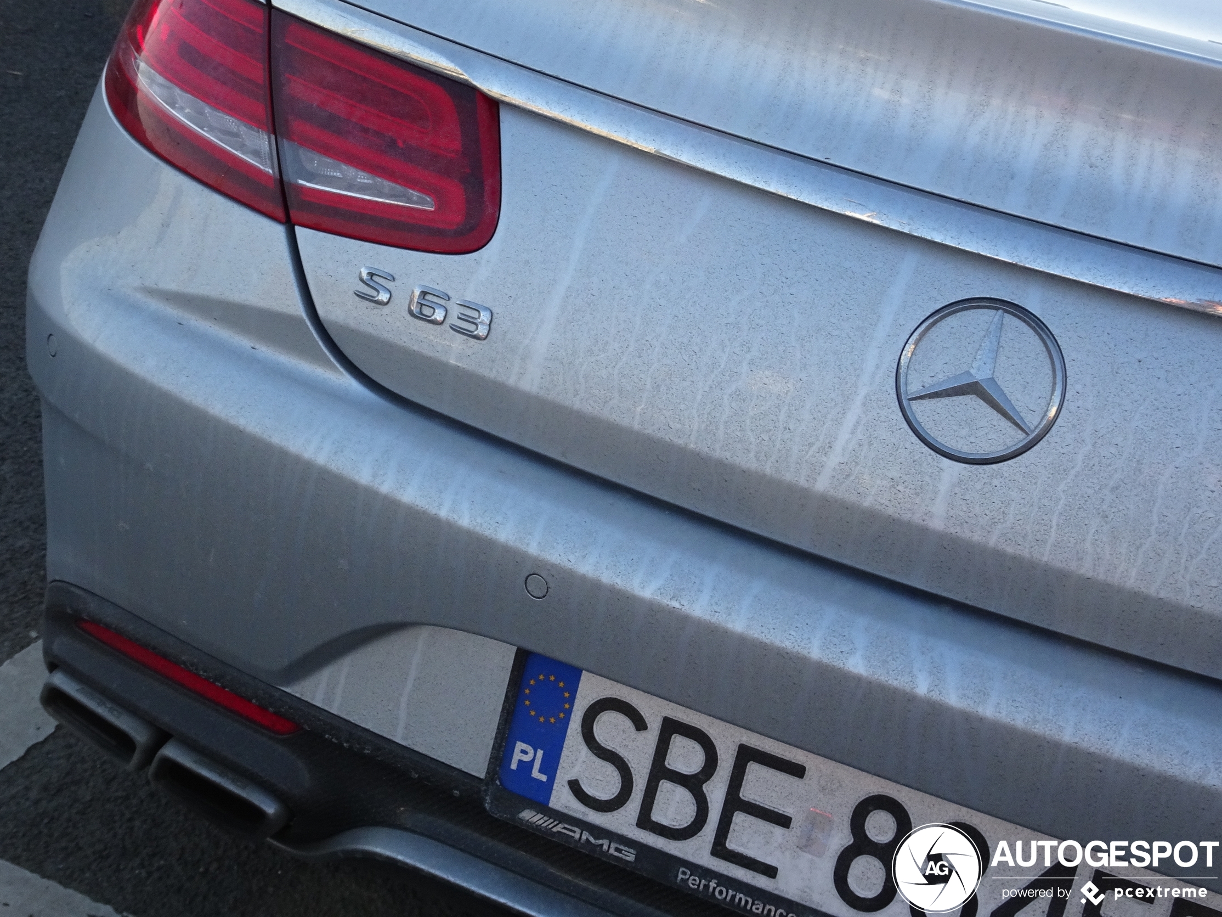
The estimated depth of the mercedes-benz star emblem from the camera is 1.2 m.
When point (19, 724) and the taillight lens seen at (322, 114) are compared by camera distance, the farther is point (19, 724).
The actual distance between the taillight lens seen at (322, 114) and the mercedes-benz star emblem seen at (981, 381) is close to 0.4 m.
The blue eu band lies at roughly 1.3 m from the camera.
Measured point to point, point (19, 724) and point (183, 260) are 0.6 m apart.
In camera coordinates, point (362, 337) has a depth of 1.3 m.
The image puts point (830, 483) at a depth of 1.2 m.
